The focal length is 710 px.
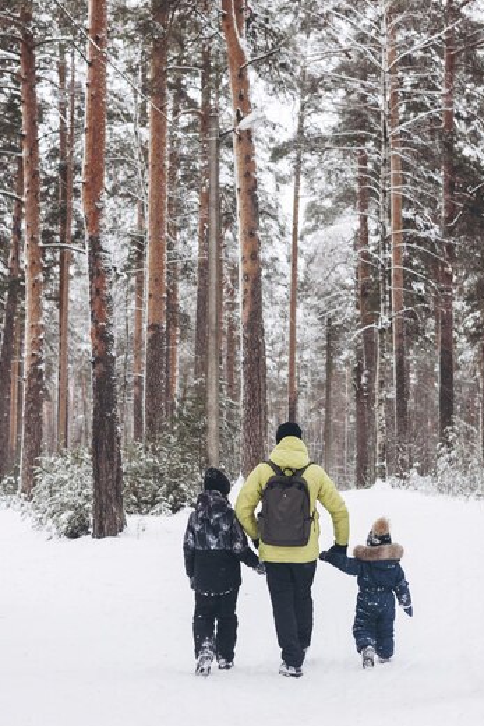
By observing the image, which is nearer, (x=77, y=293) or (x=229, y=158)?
(x=229, y=158)

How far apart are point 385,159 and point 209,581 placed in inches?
418

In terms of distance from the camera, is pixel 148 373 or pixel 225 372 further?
pixel 225 372

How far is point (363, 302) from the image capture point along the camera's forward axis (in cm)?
1991

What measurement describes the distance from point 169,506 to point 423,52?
11719mm

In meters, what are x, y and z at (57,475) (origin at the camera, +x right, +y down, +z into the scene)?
(-3.31, 2.02, 12.83)

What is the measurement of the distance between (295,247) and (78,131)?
767 cm

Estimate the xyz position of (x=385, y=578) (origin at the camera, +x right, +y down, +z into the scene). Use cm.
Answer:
(116, 174, 570)

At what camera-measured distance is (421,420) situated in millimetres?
42344

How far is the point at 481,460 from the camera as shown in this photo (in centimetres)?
1204

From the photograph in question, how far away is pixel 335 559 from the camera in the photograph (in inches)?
227

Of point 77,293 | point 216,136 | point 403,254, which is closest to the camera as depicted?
point 216,136

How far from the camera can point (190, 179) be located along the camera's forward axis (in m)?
22.4

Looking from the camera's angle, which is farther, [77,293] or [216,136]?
[77,293]

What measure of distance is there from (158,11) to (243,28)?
1534 mm

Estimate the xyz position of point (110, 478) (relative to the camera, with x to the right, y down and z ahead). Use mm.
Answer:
(-1968, 1729, 10704)

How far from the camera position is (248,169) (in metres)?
11.3

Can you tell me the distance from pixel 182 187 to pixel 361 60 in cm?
767

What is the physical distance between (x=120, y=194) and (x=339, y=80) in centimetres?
953

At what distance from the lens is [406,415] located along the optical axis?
16.1 meters

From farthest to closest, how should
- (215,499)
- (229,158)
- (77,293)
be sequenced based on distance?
1. (77,293)
2. (229,158)
3. (215,499)

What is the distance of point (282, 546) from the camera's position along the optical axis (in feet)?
18.3

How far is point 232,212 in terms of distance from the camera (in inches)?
839
